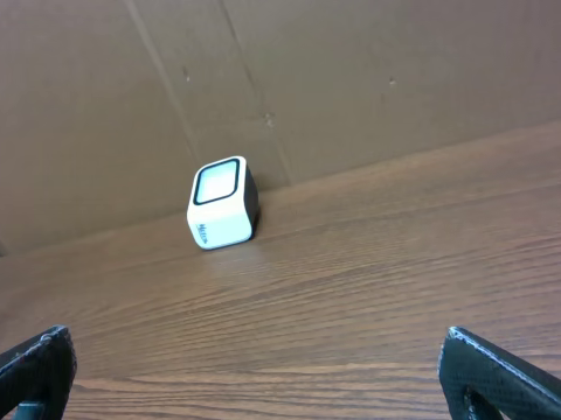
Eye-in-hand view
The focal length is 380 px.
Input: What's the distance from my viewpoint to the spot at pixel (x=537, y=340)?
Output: 27.8 cm
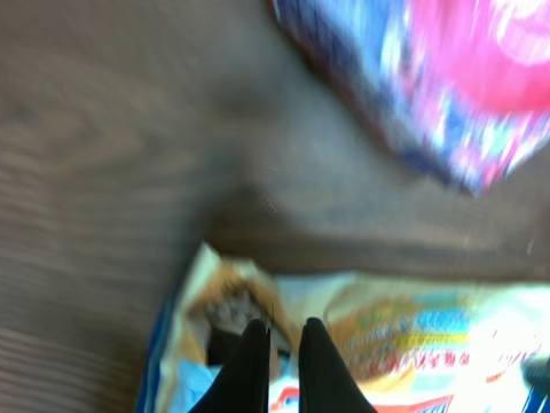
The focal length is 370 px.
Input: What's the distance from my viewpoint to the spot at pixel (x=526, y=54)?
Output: 11.4 cm
